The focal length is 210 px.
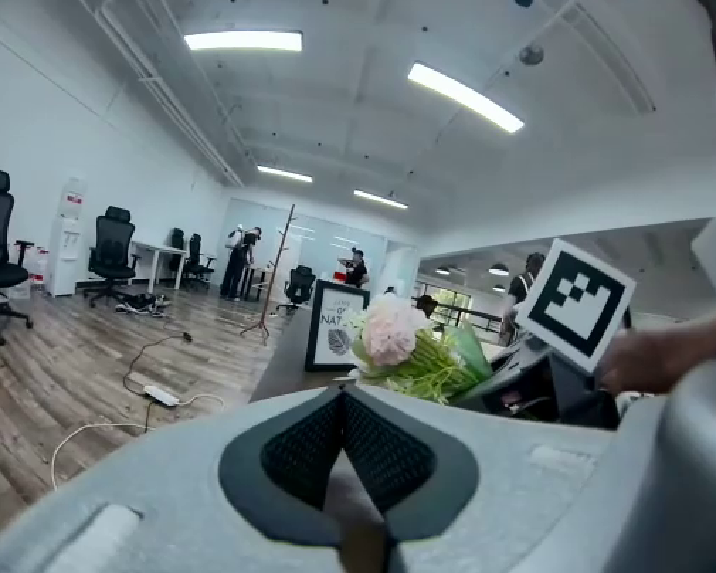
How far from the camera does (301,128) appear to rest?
361.6 cm

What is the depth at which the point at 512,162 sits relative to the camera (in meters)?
2.904

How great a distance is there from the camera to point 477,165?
135.86 inches

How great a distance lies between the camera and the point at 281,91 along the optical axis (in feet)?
8.817

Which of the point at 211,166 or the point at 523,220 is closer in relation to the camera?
the point at 523,220

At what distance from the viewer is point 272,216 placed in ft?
16.436

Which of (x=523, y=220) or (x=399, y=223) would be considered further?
(x=399, y=223)

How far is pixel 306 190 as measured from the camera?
16.963ft

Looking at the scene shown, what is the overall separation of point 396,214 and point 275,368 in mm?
5586

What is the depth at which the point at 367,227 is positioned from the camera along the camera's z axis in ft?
17.664

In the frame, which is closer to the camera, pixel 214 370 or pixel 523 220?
pixel 214 370

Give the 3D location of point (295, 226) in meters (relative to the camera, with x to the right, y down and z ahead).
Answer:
(-1.562, -1.522, 5.136)

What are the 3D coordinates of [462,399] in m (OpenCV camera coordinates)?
(0.093, 0.099, 0.169)

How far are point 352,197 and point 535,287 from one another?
18.690 feet

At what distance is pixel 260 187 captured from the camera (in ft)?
16.318

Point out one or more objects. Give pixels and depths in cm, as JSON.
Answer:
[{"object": "flowers", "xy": [406, 348], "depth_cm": 17.1}]

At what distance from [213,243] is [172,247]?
146.5 cm

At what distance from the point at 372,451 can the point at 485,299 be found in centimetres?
553.0
